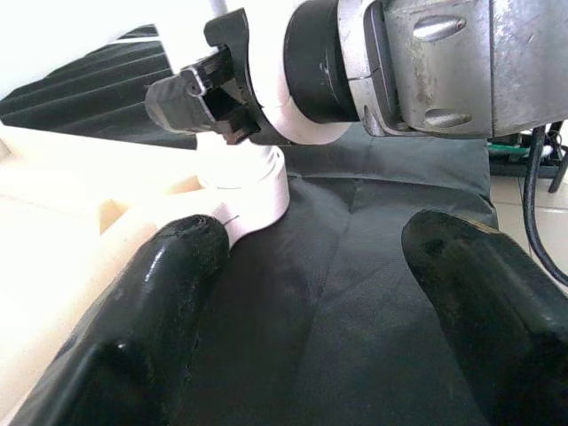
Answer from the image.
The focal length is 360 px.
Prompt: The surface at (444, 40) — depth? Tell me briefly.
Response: Approximately 8.3 cm.

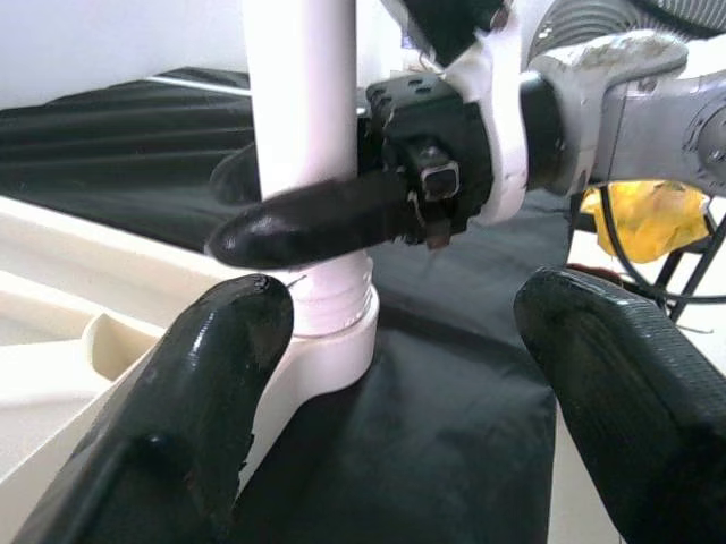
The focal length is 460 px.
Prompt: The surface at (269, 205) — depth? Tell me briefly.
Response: Approximately 15.1 cm.

